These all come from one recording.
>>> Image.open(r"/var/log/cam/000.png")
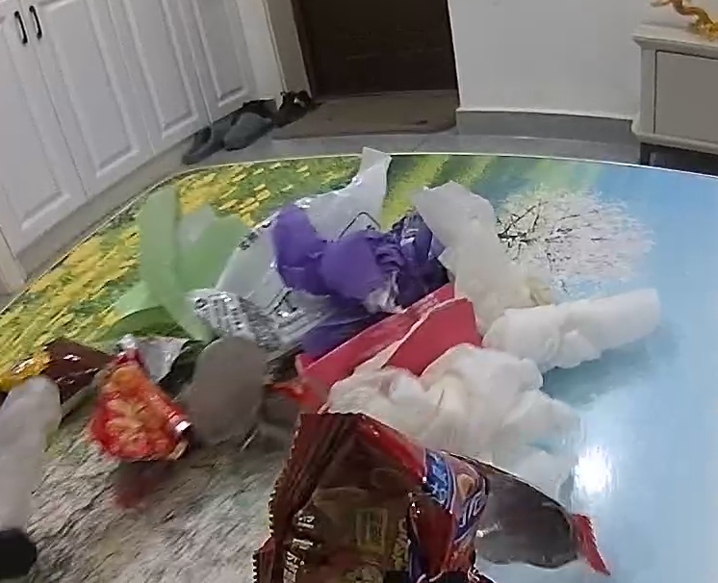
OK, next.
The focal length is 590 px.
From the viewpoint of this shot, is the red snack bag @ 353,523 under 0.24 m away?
Yes
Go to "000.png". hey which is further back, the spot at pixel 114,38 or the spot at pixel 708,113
The spot at pixel 114,38
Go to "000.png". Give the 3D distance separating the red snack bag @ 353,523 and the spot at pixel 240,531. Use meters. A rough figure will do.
~0.1 m
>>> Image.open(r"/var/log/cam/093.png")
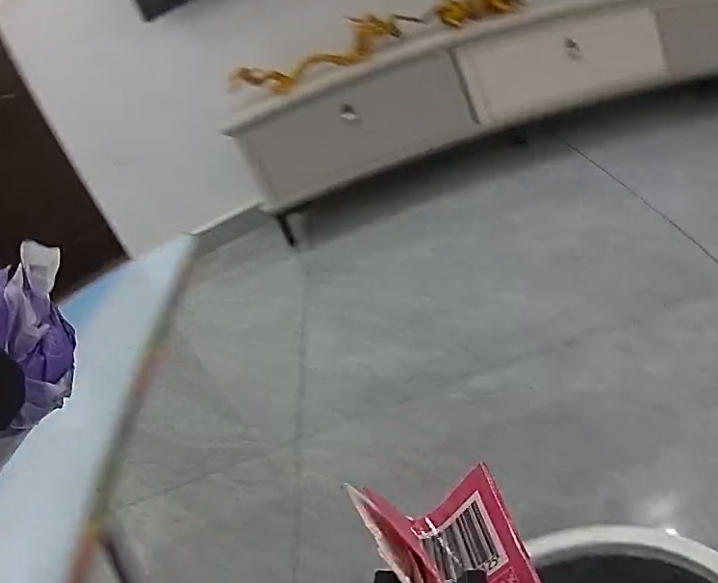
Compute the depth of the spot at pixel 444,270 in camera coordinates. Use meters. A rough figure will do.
~1.3 m
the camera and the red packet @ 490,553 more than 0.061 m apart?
Yes
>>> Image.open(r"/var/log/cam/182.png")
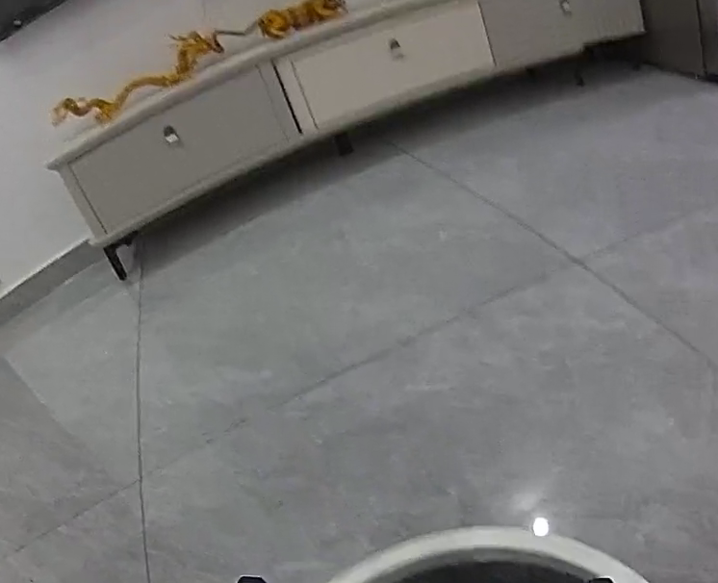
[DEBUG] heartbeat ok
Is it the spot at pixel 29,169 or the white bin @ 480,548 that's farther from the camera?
The spot at pixel 29,169
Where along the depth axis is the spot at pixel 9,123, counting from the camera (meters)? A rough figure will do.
~1.6 m
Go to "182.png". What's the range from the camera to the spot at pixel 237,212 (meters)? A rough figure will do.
~1.7 m
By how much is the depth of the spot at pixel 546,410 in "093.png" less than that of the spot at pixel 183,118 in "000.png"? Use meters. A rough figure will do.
1.6 m
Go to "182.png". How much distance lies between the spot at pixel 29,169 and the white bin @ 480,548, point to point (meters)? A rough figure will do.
~1.8 m
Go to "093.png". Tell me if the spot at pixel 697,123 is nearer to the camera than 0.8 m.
No
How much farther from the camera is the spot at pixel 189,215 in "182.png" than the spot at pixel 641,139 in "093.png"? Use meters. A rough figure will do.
0.3 m
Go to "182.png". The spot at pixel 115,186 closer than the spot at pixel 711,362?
No
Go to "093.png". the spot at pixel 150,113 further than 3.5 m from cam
No
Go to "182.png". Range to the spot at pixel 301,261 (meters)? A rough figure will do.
~1.3 m
